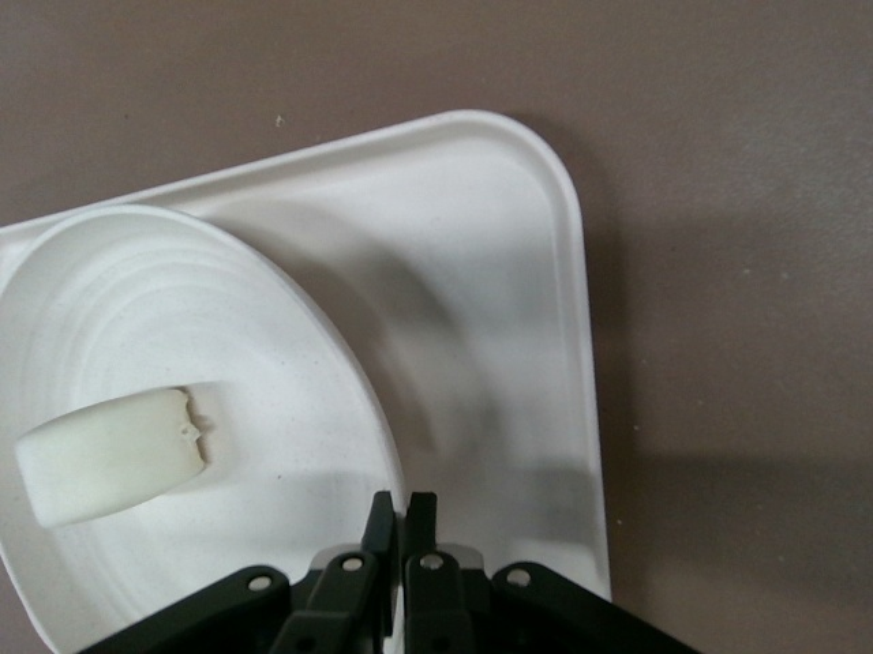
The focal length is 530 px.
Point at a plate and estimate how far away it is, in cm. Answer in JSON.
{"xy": [138, 314], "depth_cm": 18.6}
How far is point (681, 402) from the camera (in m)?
0.145
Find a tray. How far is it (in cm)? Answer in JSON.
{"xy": [505, 273], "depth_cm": 15.5}
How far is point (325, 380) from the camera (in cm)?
16.7
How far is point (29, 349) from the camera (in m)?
0.194
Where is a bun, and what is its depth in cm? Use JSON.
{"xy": [109, 457], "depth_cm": 17.2}
